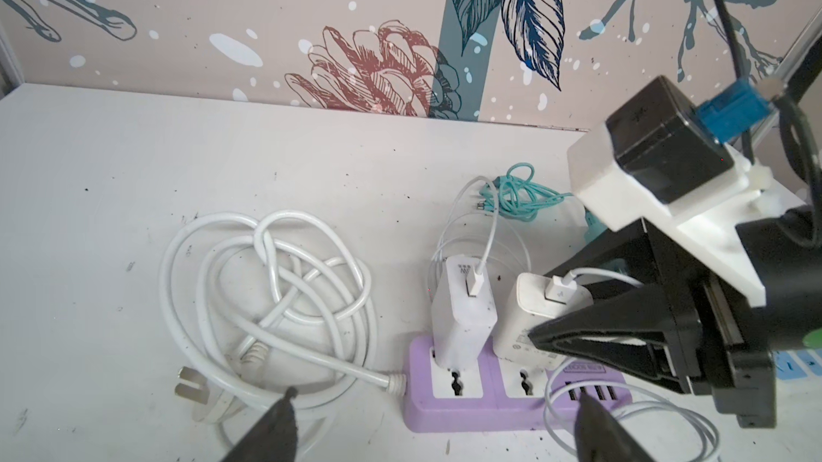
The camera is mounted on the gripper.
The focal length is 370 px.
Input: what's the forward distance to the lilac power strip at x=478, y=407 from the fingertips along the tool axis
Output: roughly 9.2 cm
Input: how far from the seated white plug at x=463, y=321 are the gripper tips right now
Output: roughly 12.3 cm
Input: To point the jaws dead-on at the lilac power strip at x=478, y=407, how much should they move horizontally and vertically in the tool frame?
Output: 2.9 cm to the right, 12.7 cm down
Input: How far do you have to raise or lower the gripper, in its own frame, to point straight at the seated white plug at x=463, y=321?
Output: 6.8 cm down
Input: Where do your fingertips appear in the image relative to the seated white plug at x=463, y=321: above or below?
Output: below
